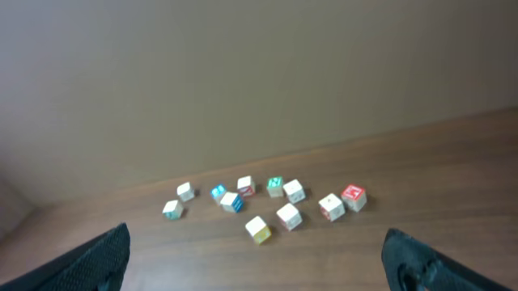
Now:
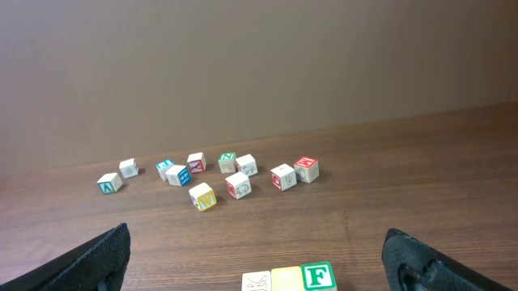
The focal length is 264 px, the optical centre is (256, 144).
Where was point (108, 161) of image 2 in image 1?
[165, 180]
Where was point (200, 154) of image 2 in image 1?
[248, 179]
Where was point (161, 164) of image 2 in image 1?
[214, 190]
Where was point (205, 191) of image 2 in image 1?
[259, 228]
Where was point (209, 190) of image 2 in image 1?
[263, 226]
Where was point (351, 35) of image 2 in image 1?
[393, 44]
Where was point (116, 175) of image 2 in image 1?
[177, 202]
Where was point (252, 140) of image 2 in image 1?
[295, 153]
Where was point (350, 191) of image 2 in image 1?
[400, 223]
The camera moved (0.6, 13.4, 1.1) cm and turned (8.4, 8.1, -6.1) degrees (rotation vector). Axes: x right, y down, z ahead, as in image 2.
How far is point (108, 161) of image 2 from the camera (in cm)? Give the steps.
Match in image 1: (165, 180)
Lens distortion: small
Corrected for the turn = (165, 180) rotated by (-8.4, -8.1, 6.1) degrees = (111, 211)
Disparity in y = 211 - 161 = 50 px
Pixels from centre = 211 - 144 = 67 px
Depth = (focal length · move down - pixels from centre · move ahead) / disparity = (264 · 13.4 - 67 · 1.1) / 50 = (3537.6 - 73.7) / 50 = 3463.9 / 50 = 69.3 cm
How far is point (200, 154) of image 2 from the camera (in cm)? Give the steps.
Match in image 1: (248, 179)
Lens distortion: small
Corrected for the turn = (248, 179) rotated by (-8.4, -8.1, 6.1) degrees = (203, 217)
Disparity in y = 217 - 154 = 63 px
Pixels from centre = 217 - 144 = 73 px
Depth = (focal length · move down - pixels from centre · move ahead) / disparity = (264 · 13.4 - 73 · 1.1) / 63 = (3537.6 - 80.3) / 63 = 3457.3 / 63 = 54.9 cm
